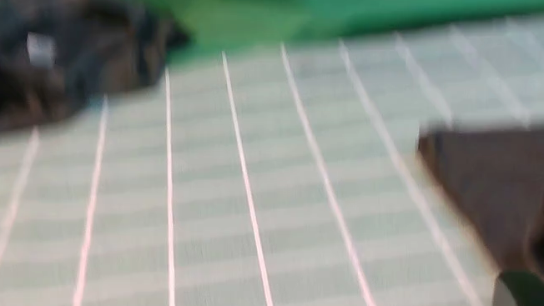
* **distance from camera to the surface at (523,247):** 15.0 inches.
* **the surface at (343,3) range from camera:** 24.8 inches.
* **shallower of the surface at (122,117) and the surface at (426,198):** The surface at (426,198).
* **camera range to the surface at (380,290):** 14.7 inches.
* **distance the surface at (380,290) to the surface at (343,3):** 12.7 inches.
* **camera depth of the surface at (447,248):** 15.6 inches.
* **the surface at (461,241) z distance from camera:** 15.8 inches.
